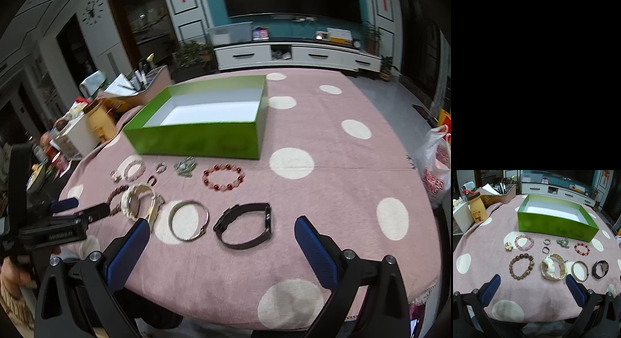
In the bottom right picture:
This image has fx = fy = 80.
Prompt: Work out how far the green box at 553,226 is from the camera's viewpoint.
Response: around 22.8cm

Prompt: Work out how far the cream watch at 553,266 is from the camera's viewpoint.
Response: around 15.7cm

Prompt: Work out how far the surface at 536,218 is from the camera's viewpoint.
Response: around 21.0cm

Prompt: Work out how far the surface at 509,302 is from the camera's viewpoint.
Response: around 14.2cm

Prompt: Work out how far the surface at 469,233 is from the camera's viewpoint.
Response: around 21.7cm

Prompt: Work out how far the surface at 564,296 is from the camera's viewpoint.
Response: around 16.1cm

